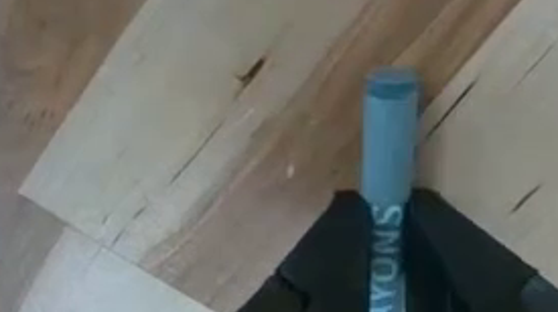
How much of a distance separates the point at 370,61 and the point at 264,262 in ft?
0.118

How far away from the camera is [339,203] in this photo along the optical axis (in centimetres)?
9.8

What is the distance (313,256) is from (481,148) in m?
0.030

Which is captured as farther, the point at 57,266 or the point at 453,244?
the point at 57,266

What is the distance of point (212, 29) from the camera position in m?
0.088

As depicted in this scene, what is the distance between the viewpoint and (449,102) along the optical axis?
0.090 meters

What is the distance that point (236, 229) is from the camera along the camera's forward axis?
101mm

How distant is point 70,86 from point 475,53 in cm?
5.6

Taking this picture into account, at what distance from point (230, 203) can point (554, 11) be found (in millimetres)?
53

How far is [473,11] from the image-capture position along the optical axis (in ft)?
0.275

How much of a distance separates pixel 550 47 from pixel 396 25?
2.1cm

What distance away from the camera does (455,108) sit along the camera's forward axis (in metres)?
0.090

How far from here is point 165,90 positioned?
9.2 cm

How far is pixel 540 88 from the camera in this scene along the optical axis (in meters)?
0.088

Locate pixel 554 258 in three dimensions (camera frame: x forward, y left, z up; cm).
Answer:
(9.9, -4.3, -1.6)

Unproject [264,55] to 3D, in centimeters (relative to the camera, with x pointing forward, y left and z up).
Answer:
(8.9, 0.2, 1.4)

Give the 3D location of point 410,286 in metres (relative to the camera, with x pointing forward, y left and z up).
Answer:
(0.088, -0.018, -0.017)

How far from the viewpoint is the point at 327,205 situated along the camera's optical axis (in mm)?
98
